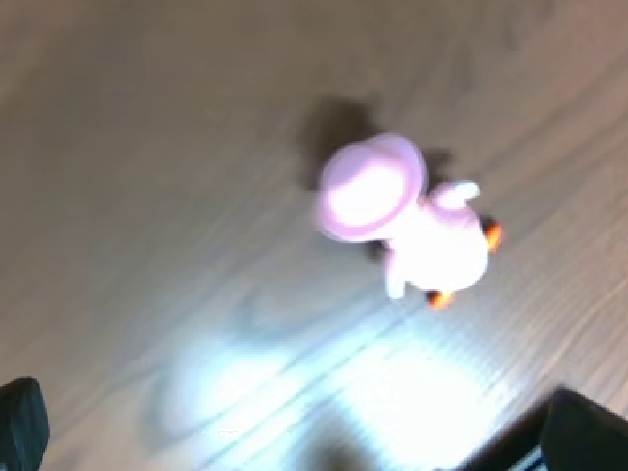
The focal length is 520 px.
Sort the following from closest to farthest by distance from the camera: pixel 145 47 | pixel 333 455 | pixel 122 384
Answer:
pixel 145 47, pixel 122 384, pixel 333 455

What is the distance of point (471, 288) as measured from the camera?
342 millimetres

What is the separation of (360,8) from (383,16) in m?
0.014

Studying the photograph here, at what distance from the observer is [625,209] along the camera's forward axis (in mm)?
343

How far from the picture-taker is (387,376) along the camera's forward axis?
0.349 meters

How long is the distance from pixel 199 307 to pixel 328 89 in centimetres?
15.3

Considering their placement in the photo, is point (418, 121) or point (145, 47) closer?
point (145, 47)

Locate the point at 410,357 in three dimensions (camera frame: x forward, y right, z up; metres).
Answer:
(0.348, 0.063, -0.081)

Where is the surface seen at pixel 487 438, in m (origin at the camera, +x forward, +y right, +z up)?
(0.369, 0.121, -0.142)

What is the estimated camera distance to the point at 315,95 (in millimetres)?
303

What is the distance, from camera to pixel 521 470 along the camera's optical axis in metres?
0.363

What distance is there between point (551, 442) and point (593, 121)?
0.939 feet

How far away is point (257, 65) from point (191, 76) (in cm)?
3.8

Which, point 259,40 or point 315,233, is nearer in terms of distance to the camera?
point 259,40

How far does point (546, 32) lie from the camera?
0.312 m

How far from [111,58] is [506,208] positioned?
0.252 metres

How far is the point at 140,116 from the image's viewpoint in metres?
0.293

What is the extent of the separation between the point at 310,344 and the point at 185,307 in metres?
0.083

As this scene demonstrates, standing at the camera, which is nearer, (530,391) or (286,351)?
(286,351)

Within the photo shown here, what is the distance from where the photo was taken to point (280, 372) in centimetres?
33.9

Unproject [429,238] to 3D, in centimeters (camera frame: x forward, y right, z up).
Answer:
(29.0, 6.3, -0.2)

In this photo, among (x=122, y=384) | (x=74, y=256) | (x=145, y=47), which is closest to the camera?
(x=145, y=47)

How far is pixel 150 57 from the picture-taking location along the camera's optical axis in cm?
28.7
